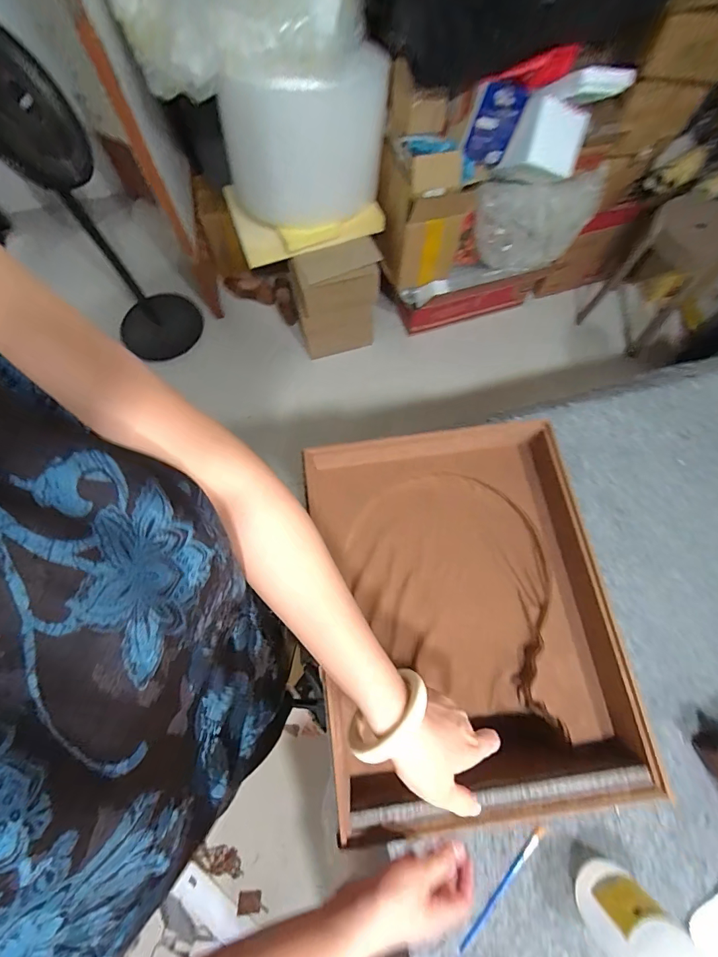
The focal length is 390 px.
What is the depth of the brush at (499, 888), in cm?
50.2
